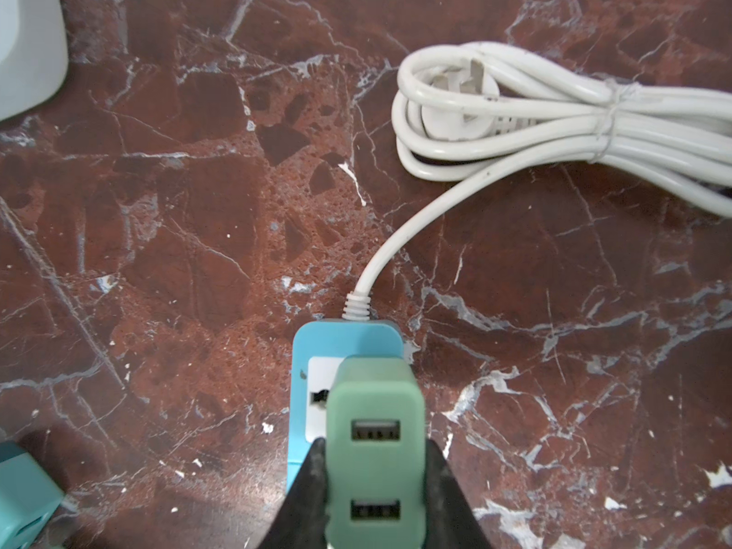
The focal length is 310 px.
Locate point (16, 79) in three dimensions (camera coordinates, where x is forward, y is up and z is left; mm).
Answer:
(181, 105, 200)

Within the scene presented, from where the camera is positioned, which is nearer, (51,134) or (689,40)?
(689,40)

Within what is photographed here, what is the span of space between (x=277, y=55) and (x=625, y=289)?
227 mm

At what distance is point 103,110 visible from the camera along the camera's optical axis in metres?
0.20

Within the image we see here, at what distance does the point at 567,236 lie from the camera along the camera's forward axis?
6.27 inches

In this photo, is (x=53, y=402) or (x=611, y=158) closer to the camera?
(x=611, y=158)

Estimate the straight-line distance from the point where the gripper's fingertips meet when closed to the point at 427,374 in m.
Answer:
0.07

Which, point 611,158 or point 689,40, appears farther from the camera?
point 689,40

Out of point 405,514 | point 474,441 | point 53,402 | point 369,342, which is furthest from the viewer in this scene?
point 53,402

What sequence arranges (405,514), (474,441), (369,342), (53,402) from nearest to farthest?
1. (405,514)
2. (369,342)
3. (474,441)
4. (53,402)

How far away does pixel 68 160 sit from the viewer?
0.639ft

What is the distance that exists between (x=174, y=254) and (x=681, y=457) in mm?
278

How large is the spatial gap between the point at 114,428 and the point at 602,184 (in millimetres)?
292

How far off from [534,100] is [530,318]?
0.310 feet

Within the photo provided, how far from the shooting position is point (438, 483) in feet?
0.24

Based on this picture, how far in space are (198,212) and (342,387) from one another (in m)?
0.15

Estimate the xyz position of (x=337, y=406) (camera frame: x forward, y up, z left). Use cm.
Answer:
(7.8, -3.1, 0.7)

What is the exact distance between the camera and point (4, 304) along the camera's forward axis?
189 millimetres

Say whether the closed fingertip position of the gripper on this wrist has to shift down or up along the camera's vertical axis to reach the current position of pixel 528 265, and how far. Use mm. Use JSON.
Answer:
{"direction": "up", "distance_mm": 55}

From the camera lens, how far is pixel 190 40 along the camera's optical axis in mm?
194

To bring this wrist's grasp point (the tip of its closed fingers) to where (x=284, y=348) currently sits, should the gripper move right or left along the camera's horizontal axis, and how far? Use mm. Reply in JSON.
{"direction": "left", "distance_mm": 44}

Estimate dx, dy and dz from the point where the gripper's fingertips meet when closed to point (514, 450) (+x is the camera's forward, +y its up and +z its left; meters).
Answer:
(0.058, -0.031, -0.073)

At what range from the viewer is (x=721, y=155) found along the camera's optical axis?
5.02 inches

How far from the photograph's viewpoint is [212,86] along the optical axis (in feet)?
0.62

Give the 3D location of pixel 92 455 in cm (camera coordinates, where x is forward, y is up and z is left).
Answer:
(17.4, -9.5, 15.3)

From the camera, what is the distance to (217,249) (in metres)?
0.18
